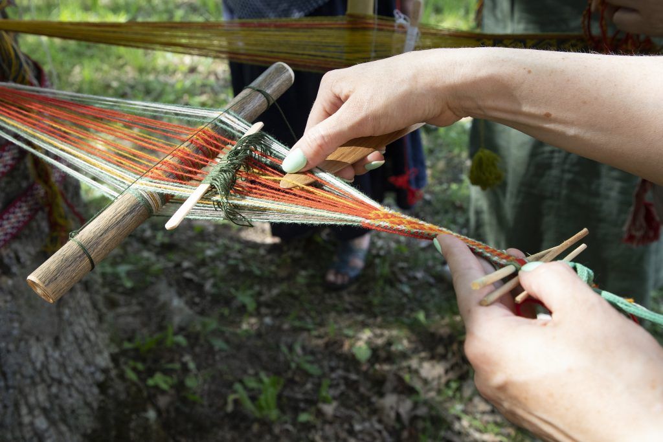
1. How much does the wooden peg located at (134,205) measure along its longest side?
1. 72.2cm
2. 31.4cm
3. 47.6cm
2
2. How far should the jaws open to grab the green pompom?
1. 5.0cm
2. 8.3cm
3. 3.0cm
1
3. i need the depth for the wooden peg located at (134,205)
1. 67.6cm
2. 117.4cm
1
